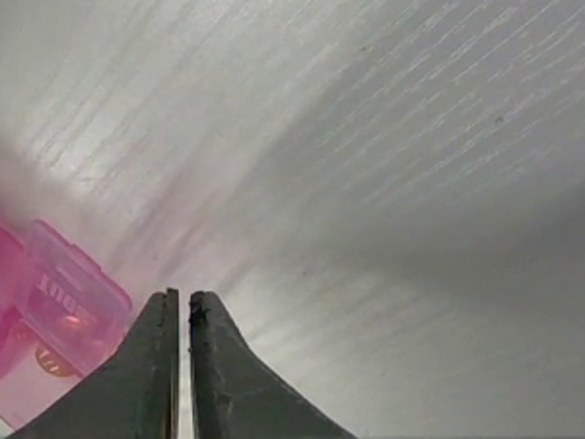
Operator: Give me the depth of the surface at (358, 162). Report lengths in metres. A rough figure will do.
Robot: 0.15
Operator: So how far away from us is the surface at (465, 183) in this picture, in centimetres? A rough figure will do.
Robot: 14
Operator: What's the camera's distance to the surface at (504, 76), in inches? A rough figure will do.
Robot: 5
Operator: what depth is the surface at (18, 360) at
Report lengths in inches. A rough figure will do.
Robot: 7
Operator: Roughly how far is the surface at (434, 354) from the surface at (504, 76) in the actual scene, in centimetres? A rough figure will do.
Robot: 6
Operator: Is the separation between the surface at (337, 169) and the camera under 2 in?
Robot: no
